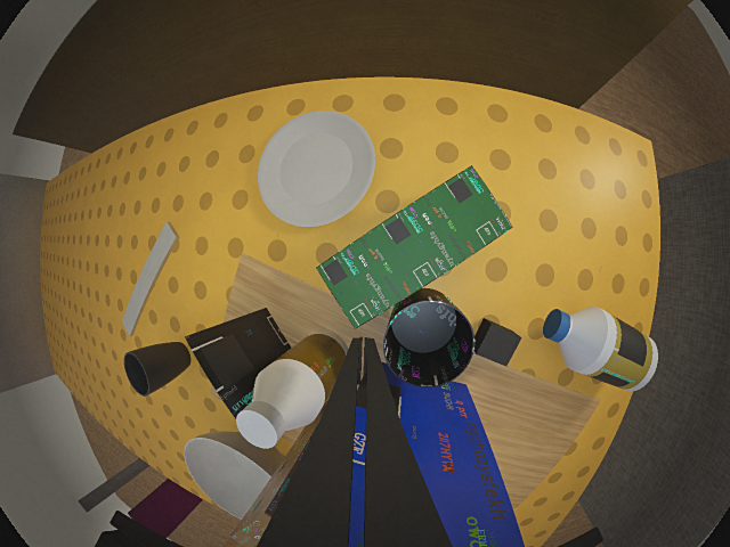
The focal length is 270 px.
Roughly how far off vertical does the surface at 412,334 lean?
Roughly 90 deg

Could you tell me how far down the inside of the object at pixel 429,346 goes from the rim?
Roughly 8cm

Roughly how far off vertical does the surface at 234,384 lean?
Roughly 0 deg

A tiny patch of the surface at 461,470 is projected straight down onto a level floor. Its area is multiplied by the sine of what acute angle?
Roughly 0 deg

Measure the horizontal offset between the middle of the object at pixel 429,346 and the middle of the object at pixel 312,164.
Roughly 20cm

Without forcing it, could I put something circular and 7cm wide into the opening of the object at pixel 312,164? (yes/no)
Yes

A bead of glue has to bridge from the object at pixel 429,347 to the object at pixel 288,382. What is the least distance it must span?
Roughly 5cm

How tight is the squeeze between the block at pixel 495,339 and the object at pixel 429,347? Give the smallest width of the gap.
Roughly 2cm

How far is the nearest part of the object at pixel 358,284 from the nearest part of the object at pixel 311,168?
Roughly 4cm

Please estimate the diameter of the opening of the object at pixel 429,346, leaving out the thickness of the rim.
Roughly 7cm

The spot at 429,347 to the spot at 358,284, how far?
Roughly 11cm

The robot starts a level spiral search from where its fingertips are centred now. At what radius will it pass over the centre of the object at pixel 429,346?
Roughly 4cm

